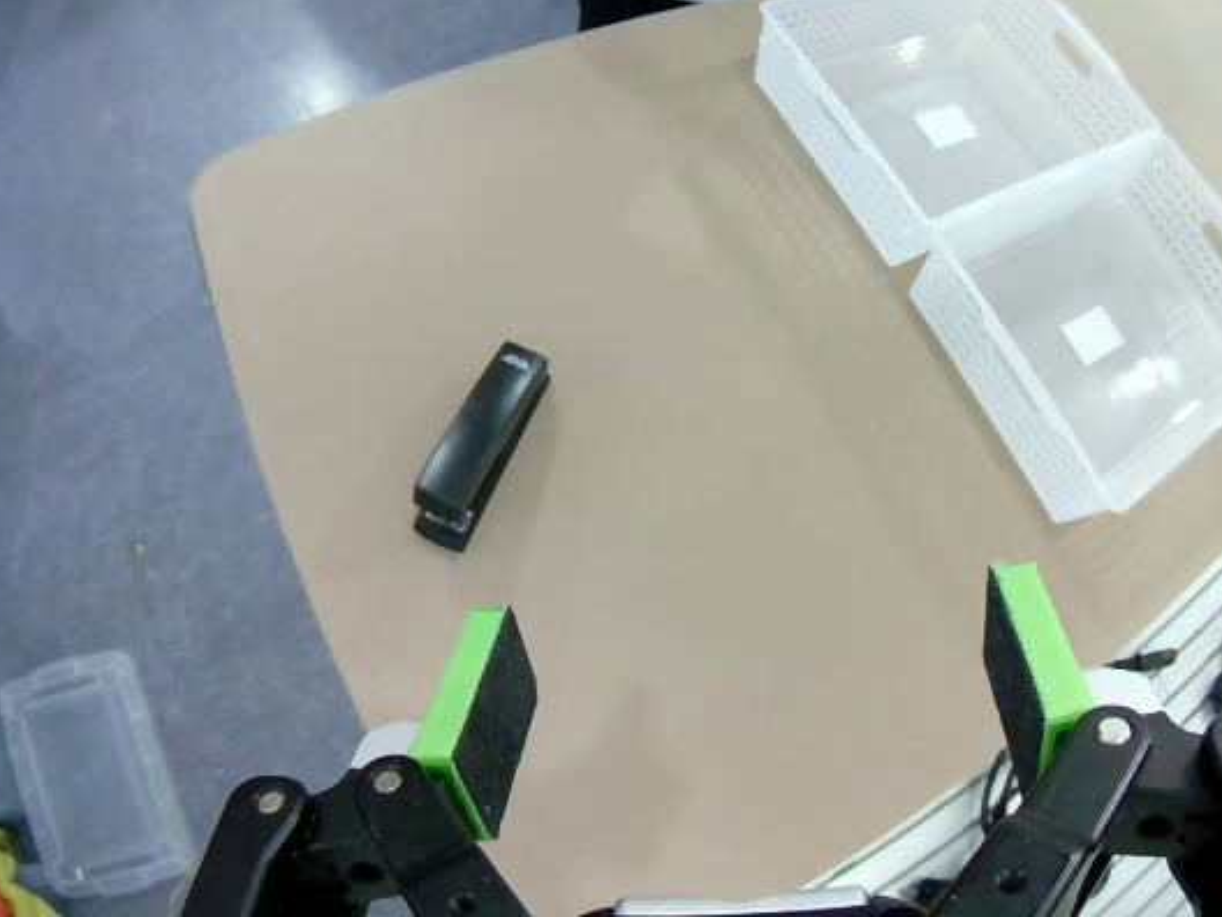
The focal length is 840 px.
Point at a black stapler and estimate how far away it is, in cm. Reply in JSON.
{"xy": [464, 471], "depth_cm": 42.2}
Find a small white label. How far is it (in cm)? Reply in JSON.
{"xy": [1091, 332], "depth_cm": 59.2}
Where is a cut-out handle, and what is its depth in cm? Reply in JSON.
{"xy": [1213, 235], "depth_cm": 59.0}
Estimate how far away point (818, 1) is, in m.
0.588
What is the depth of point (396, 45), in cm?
177.0
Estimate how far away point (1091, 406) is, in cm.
56.5
